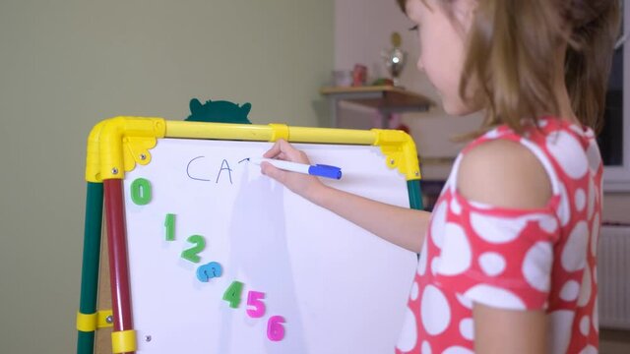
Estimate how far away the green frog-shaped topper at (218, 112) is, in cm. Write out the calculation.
Edges: (189, 109), (249, 113)
Physical size ≈ 11.2 cm
Size in pixels = √((249 − 189)² + (113 − 109)²) = 60 px
Focal length ≈ 580 px
Distance from the camera = focal length × physical size / size in pixels = 580 × 11.2 / 60 = 108.3 cm
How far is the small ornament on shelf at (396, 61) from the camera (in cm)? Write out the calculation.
Edges: (393, 31), (396, 85)
Physical size ≈ 27.5 cm
Size in pixels = √((396 − 393)² + (85 − 31)²) = 54 px
Distance from the camera = focal length × physical size / size in pixels = 580 × 27.5 / 54 = 295.4 cm
